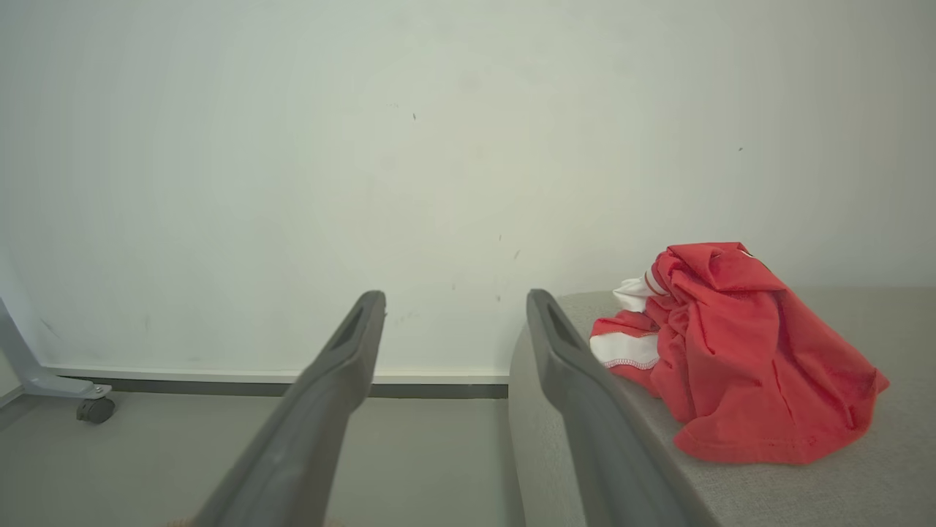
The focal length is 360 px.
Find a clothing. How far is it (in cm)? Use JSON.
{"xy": [738, 359], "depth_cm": 24.7}
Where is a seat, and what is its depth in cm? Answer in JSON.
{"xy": [804, 482], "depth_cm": 23.9}
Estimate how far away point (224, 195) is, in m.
0.646
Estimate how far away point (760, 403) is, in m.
0.248
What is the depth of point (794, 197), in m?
0.611
